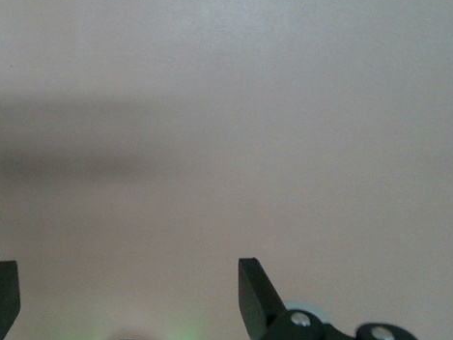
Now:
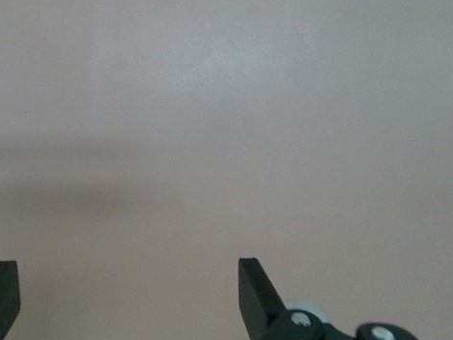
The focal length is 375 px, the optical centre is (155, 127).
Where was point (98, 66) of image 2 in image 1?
[84, 14]
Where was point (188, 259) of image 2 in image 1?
[184, 217]
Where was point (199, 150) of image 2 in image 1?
[194, 104]
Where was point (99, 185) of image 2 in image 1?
[90, 142]
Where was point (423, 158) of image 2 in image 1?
[443, 112]
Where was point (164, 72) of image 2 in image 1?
[156, 20]
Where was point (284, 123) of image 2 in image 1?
[288, 74]
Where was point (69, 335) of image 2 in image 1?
[65, 290]
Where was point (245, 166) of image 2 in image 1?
[244, 121]
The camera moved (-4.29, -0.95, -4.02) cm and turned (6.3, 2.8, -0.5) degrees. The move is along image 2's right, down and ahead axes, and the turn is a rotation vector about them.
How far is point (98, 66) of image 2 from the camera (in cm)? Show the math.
In image 1: (84, 14)
Lens distortion: small
Corrected for the turn = (84, 14) rotated by (-6.3, -2.8, 0.5) degrees = (68, 56)
Disparity in x = 68 - 98 = -30 px
Pixels from centre = 68 - 155 = -87 px
Depth = (focal length * move right - pixels from centre * move ahead) / disparity = (375 * (-4.29) - (-87) * (-4.02)) / (-30) = (-1608.75 - 349.74) / (-30) = -1958.49 / (-30) = 65.3 cm
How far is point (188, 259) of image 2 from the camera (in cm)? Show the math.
In image 1: (184, 217)
Lens distortion: small
Corrected for the turn = (184, 217) rotated by (-6.3, -2.8, 0.5) degrees = (165, 262)
Disparity in x = 165 - 188 = -23 px
Pixels from centre = 165 - 155 = 10 px
Depth = (focal length * move right - pixels from centre * move ahead) / disparity = (375 * (-4.29) - 10 * (-4.02)) / (-23) = (-1608.75 - (-40.2)) / (-23) = -1568.55 / (-23) = 68.2 cm
